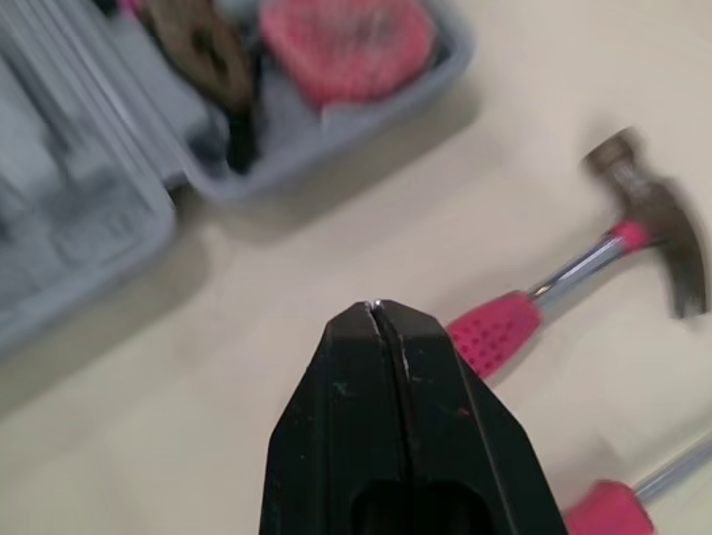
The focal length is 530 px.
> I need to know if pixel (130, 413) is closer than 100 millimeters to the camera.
no
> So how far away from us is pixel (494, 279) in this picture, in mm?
about 198 millimeters
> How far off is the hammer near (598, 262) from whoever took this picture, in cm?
about 19.8 centimeters
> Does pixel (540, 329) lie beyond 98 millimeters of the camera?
yes
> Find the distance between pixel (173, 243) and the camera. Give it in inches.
about 7.2 inches
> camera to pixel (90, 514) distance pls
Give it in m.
about 0.157 meters
